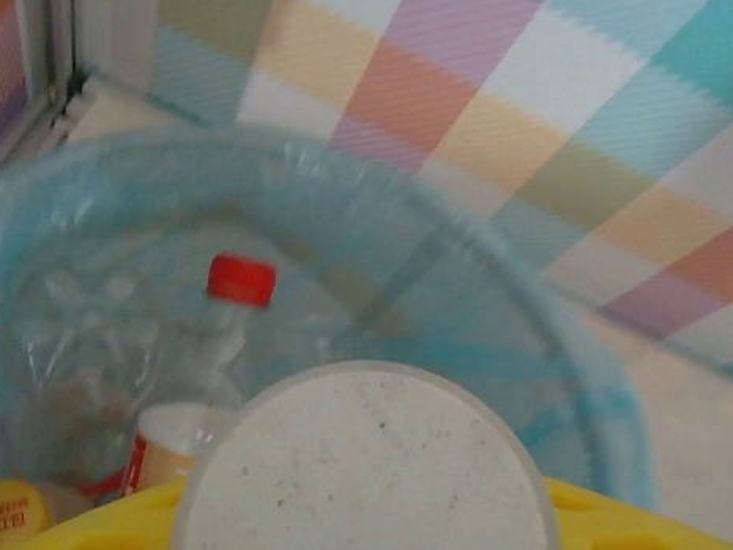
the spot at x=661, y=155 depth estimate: 505 millimetres.
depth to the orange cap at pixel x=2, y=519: 219 millimetres.
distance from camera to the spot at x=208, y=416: 271 millimetres.
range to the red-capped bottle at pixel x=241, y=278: 274 millimetres.
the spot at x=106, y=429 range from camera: 259 millimetres.
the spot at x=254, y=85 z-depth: 550 millimetres.
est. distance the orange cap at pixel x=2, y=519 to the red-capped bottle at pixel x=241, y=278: 127 millimetres.
